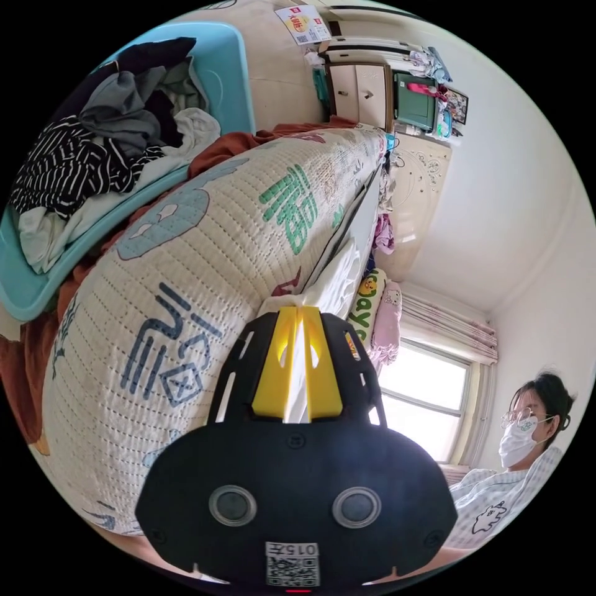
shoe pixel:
Not visible.
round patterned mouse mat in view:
No.
